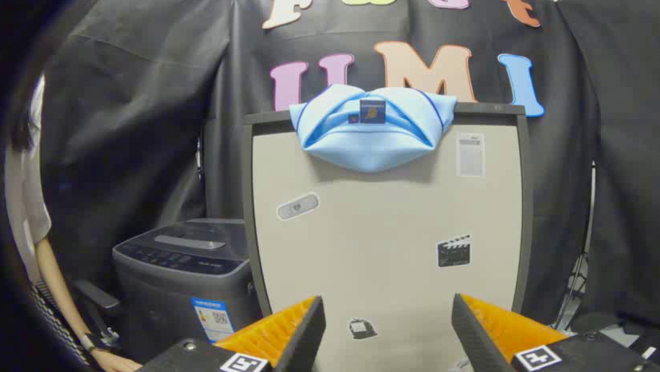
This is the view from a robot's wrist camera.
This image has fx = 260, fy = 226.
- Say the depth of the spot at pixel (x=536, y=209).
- around 67.4 centimetres
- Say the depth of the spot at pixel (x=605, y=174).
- around 55.5 centimetres
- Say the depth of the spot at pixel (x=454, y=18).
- around 68.7 centimetres
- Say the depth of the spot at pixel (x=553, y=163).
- around 64.7 centimetres
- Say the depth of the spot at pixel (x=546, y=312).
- around 65.5 centimetres
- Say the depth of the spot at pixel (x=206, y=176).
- around 88.0 centimetres
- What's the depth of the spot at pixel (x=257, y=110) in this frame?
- around 86.5 centimetres
